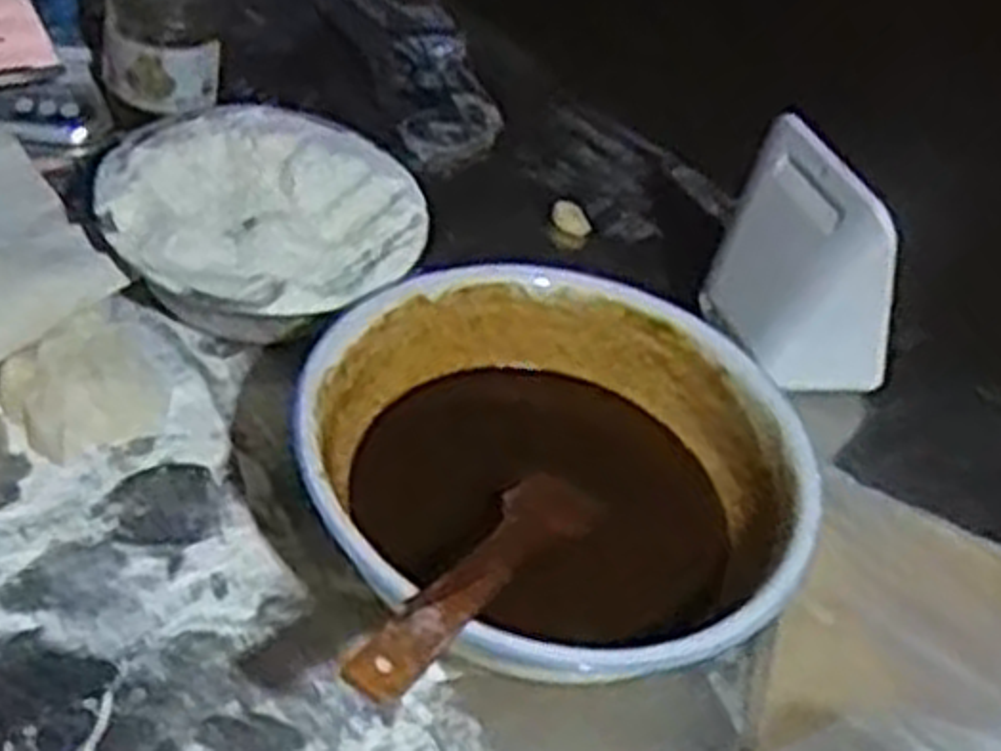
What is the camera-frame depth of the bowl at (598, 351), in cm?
70.2
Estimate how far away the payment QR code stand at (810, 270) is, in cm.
79.3
